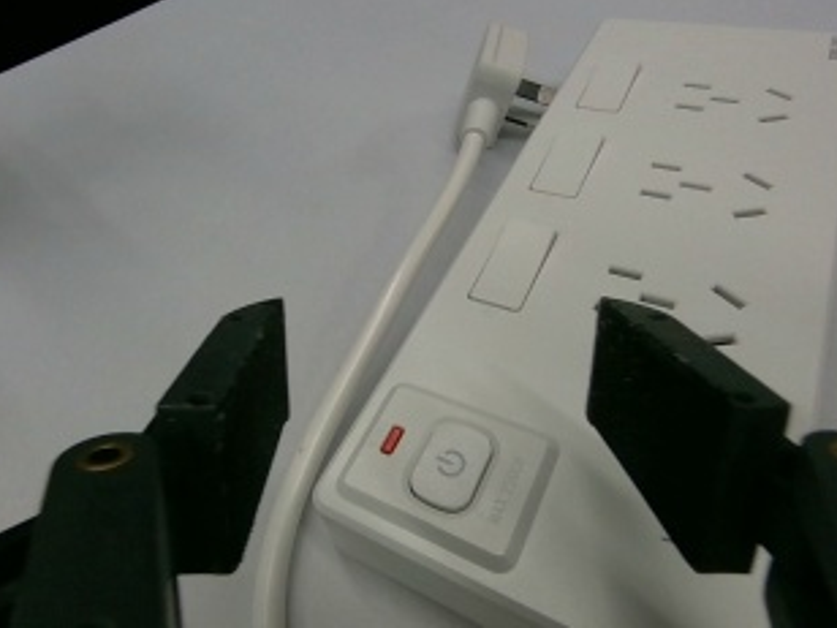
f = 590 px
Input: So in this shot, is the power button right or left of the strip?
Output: left
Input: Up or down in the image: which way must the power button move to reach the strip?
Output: up
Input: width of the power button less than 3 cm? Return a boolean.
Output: True
